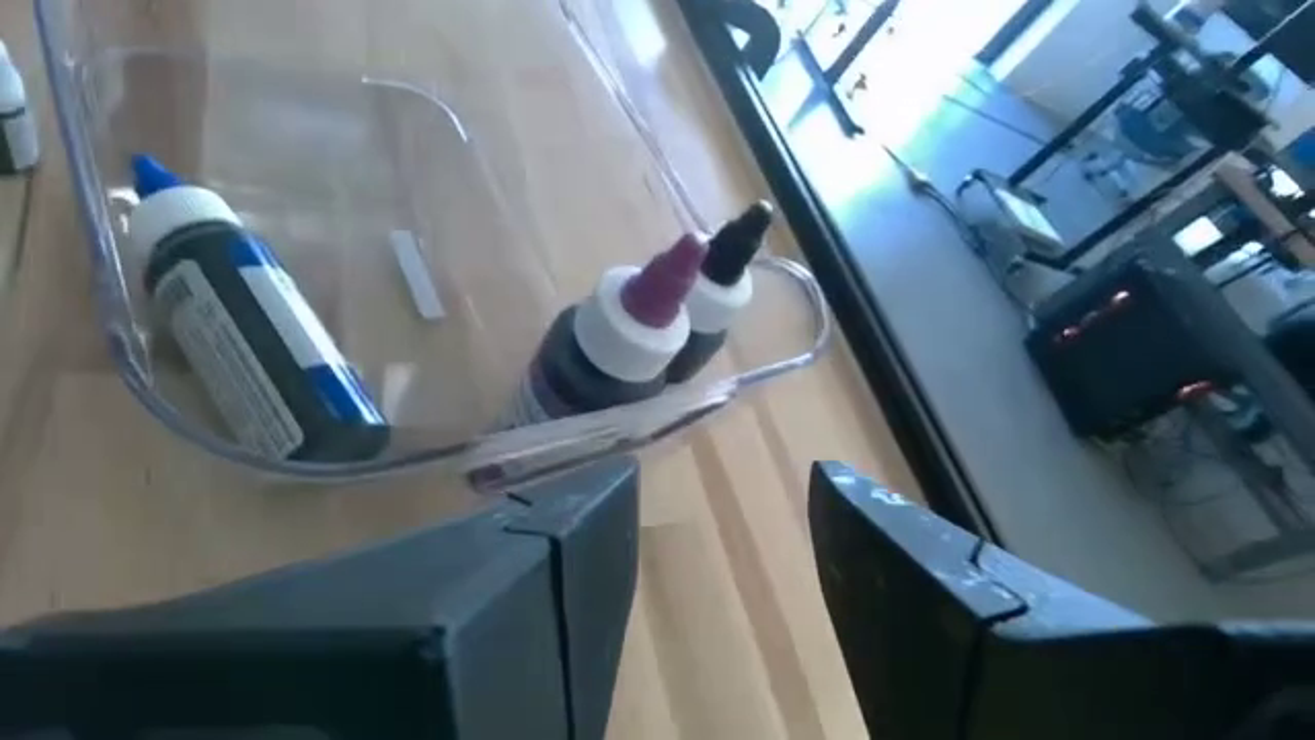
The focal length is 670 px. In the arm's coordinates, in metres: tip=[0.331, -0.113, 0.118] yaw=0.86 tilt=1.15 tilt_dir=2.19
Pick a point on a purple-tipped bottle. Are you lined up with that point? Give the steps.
Purple-tipped bottle: pixel (613, 340)
Spot straight below the gripper: (500, 697)
Gap right in the picture ≈ -0.011 m (measured in the arm's xy plane; from this camera angle, the point appears right of the landing spot)
Gap up in the picture ≈ 0.055 m
Picture right, in the arm's axes = (cos(yaw), sin(yaw)) = (cos(0.86), sin(0.86)) = (0.652, 0.758)
Picture up, in the arm's axes = (-sin(yaw), cos(yaw)) = (-0.758, 0.652)
Move = gap right * picture right + gap up * picture up = -0.011 * (0.652, 0.758) + 0.055 * (-0.758, 0.652) = (-0.049, 0.028) m
Target = tip + move = (0.331, -0.113) + (-0.049, 0.028) = (0.282, -0.085) m
Distance to move = sqrt((-0.049)^2 + 0.028^2) = 0.056 m
Lined up (within 0.02 m)? 0.056 >= 0.02, so no
